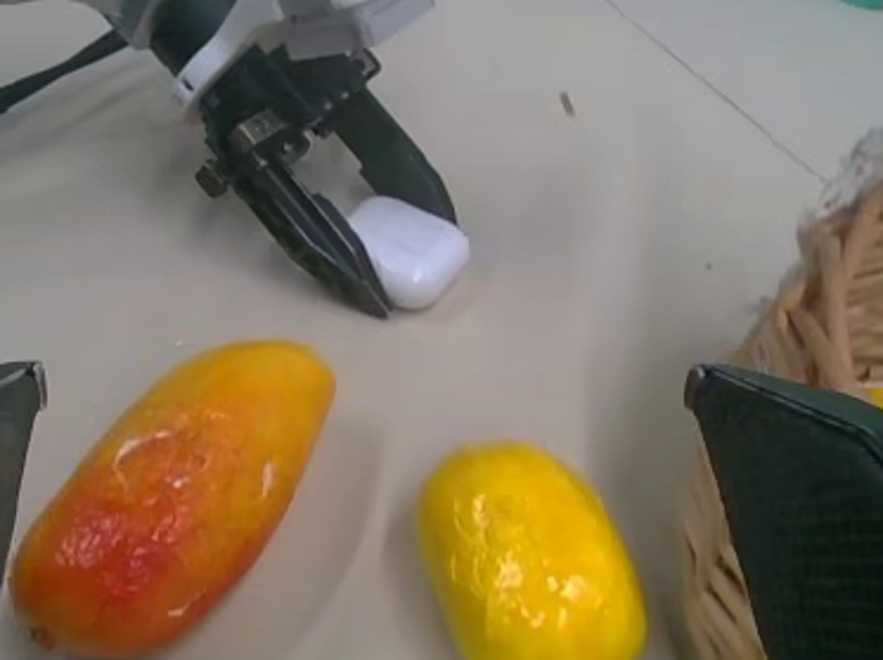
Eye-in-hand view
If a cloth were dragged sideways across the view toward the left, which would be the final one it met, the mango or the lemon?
The mango.
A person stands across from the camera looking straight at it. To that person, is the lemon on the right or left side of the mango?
Left.
